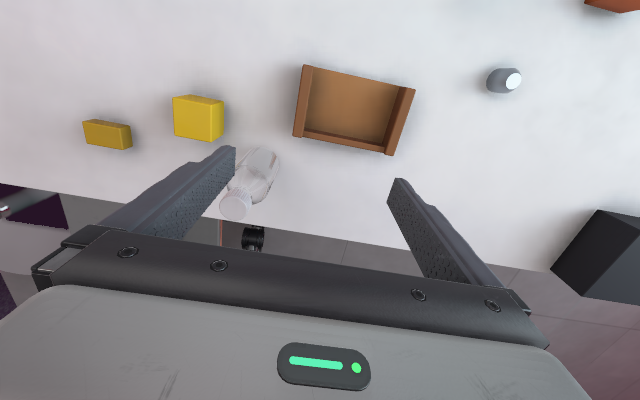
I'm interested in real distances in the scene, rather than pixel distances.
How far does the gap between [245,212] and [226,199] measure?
0.79 inches

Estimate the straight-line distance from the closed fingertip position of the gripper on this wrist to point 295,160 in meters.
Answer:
0.142

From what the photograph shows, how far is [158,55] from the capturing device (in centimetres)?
28.5

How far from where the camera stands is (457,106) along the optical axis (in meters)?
0.311

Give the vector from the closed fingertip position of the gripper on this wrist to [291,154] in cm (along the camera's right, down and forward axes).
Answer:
(-3.4, -4.1, 13.1)

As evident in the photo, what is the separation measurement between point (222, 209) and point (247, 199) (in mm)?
23

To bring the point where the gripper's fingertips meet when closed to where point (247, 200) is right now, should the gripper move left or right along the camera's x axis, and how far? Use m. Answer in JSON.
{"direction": "left", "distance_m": 0.062}

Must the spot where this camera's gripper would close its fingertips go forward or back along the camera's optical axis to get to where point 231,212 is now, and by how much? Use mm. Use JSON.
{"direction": "forward", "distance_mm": 22}

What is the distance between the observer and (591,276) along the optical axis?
36.8 cm

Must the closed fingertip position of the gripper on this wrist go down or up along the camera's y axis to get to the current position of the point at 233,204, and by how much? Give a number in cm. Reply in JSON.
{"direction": "down", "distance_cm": 2.4}

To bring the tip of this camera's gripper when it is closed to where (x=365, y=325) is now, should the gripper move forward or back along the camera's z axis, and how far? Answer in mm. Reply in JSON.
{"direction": "back", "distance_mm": 145}

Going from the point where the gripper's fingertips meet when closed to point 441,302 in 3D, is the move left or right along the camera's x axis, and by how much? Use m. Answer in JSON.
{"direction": "right", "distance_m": 0.040}

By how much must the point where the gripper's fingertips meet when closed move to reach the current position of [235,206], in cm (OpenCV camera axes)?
(-7.2, 2.6, 1.9)

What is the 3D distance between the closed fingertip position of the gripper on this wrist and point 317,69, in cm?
14.9

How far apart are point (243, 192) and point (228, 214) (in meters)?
0.024

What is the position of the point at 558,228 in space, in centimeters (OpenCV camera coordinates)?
(37.1, 4.4, 39.2)

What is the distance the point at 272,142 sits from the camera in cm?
33.1

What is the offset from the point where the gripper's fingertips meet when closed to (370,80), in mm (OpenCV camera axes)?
(62, -118, 83)

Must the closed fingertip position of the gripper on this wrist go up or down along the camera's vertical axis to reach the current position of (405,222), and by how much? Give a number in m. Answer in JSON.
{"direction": "down", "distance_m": 0.035}

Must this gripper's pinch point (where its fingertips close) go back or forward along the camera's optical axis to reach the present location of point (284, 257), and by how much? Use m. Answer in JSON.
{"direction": "back", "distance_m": 0.129}
